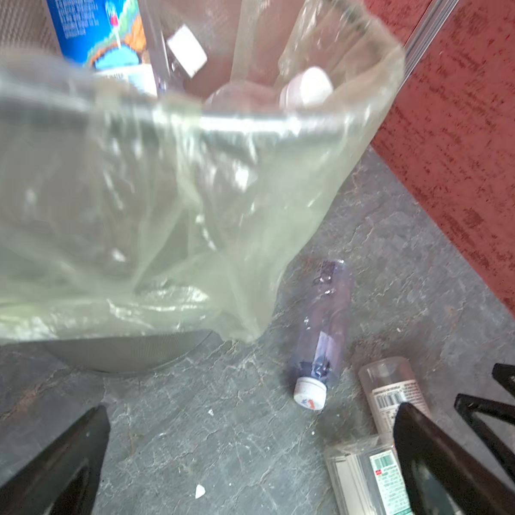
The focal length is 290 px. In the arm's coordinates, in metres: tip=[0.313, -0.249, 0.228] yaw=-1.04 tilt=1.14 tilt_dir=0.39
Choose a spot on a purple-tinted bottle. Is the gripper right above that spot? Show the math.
Purple-tinted bottle: at (321, 342)
Going straight down, the gripper lands at: (175, 470)
Error right in the image ≈ 0.135 m
Error up in the image ≈ 0.105 m
Image right, in the arm's axes = (cos(yaw), sin(yaw)) = (cos(-1.04), sin(-1.04)) = (0.506, -0.862)
Image up, in the arm's axes = (-sin(yaw), cos(yaw)) = (0.862, 0.506)
Move = error right × image right + error up × image up = 0.135 × (0.506, -0.862) + 0.105 × (0.862, 0.506) = (0.159, -0.063) m
Goal = tip + move = (0.313, -0.249) + (0.159, -0.063) = (0.472, -0.312) m
Length of the move = √(0.159² + (-0.063)²) = 0.171 m
Lined up (within 0.02 m)? 0.171 ≥ 0.02, so no
